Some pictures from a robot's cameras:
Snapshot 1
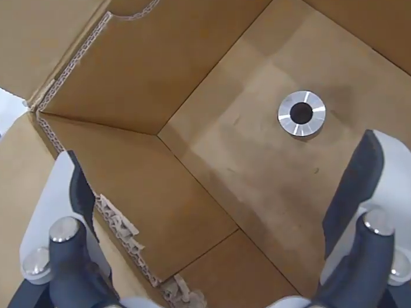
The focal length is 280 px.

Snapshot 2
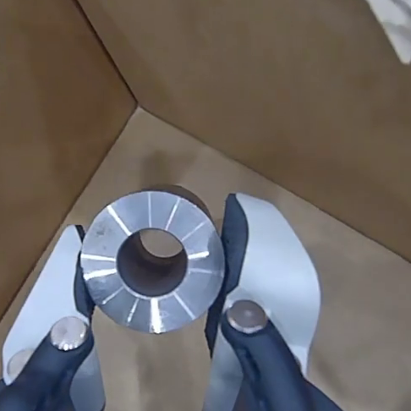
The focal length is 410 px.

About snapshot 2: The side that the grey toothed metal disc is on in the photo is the left.
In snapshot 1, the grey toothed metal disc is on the right.
